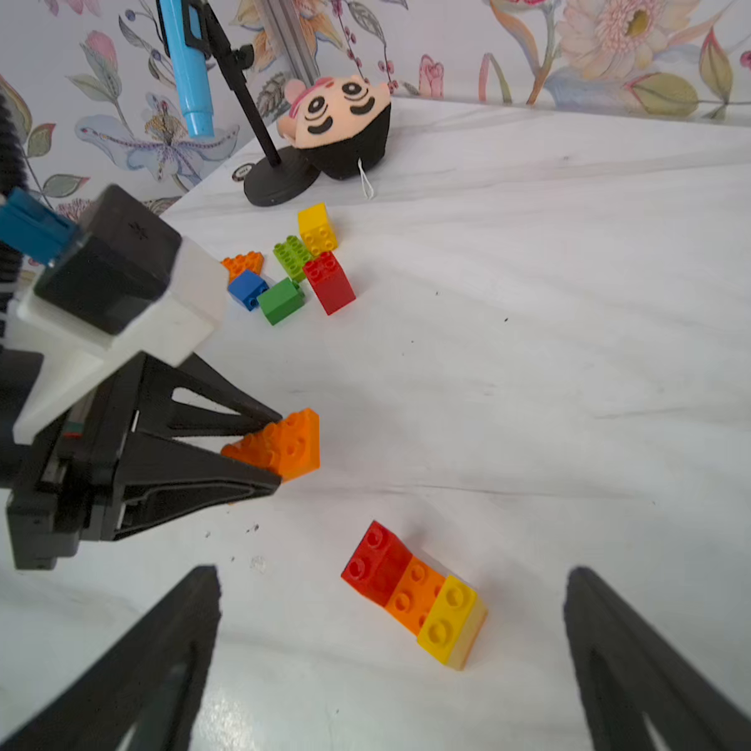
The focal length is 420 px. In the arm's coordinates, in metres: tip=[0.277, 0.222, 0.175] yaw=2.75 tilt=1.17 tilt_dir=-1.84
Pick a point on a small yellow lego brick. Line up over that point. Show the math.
Small yellow lego brick: at (455, 619)
Spot straight below the gripper: (479, 675)
Gap right in the picture ≈ -0.003 m
Gap up in the picture ≈ 0.016 m
Picture right, in the arm's axes = (cos(yaw), sin(yaw)) = (cos(2.75), sin(2.75)) = (-0.924, 0.382)
Picture up, in the arm's axes = (-sin(yaw), cos(yaw)) = (-0.382, -0.924)
Move = gap right × picture right + gap up × picture up = -0.003 × (-0.924, 0.382) + 0.016 × (-0.382, -0.924) = (-0.003, -0.016) m
New position = tip + move = (0.277, 0.222) + (-0.003, -0.016) = (0.274, 0.206) m
Length of the move = √((-0.003)² + (-0.016)²) = 0.016 m
Lined up before the move (within 0.02 m)? 0.016 < 0.02, so yes
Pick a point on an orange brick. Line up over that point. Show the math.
Orange brick: at (418, 587)
Spot straight below the gripper: (479, 675)
Gap right in the picture ≈ -0.021 m
Gap up in the picture ≈ 0.030 m
Picture right, in the arm's axes = (cos(yaw), sin(yaw)) = (cos(2.75), sin(2.75)) = (-0.924, 0.382)
Picture up, in the arm's axes = (-sin(yaw), cos(yaw)) = (-0.382, -0.924)
Move = gap right × picture right + gap up × picture up = -0.021 × (-0.924, 0.382) + 0.030 × (-0.382, -0.924) = (0.008, -0.036) m
New position = tip + move = (0.277, 0.222) + (0.008, -0.036) = (0.285, 0.186) m
Length of the move = √(0.008² + (-0.036)²) = 0.037 m
Lined up before the move (within 0.02 m)? 0.037 ≥ 0.02, so no
